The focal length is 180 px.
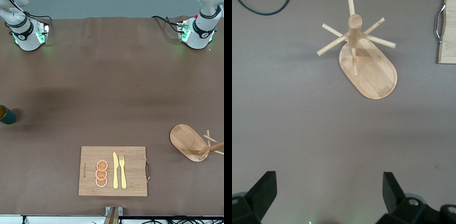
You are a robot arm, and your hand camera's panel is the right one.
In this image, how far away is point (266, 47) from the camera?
0.603 m

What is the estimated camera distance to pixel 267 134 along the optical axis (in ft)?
2.119

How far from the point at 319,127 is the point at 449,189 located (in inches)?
20.84

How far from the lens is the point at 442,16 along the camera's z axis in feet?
1.884

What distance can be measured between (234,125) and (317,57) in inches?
15.19

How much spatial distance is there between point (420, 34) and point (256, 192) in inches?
25.08

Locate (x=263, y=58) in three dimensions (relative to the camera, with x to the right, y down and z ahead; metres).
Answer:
(-0.275, -0.182, 0.609)

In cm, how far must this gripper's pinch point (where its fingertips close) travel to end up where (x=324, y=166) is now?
51.6

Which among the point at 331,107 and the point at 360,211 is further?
the point at 360,211

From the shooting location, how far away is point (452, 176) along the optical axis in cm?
65.3

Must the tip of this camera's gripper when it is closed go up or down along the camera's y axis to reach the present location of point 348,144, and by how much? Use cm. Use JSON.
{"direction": "down", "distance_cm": 5.3}

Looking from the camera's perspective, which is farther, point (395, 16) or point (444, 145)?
point (444, 145)

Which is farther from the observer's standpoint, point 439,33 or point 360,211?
point 360,211

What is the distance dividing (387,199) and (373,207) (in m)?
0.617

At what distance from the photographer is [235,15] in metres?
0.591

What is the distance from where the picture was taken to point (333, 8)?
58.2 cm

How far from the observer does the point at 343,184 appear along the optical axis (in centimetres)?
66.7

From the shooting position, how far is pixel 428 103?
2.029 feet

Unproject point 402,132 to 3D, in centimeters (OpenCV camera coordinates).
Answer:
(20.6, 7.3, 63.4)

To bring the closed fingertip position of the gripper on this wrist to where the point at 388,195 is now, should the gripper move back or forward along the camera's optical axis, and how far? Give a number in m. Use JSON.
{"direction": "back", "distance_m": 0.030}

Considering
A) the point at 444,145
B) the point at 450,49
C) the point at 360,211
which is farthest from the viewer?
the point at 360,211

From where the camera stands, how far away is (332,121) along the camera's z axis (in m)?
0.634

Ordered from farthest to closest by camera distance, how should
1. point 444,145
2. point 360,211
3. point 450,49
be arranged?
point 360,211 → point 444,145 → point 450,49

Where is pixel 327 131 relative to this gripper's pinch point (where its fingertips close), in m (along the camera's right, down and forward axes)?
(-0.044, 0.006, 0.476)

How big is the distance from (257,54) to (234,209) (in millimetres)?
614

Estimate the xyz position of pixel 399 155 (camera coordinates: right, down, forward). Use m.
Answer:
(0.199, 0.158, 0.647)

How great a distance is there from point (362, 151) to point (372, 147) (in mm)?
39
